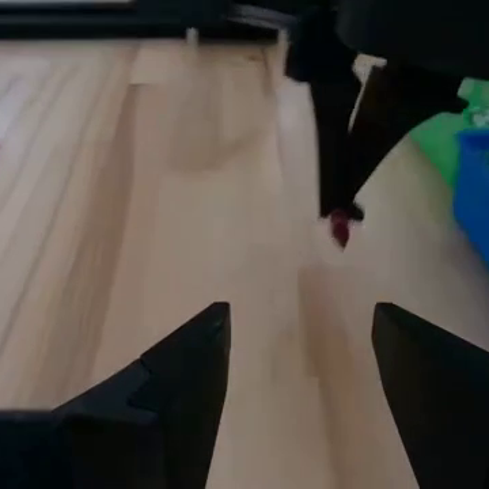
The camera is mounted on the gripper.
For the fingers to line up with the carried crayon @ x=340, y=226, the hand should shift 2.1 cm to the right.
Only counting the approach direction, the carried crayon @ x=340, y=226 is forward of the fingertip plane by 9.7 cm.
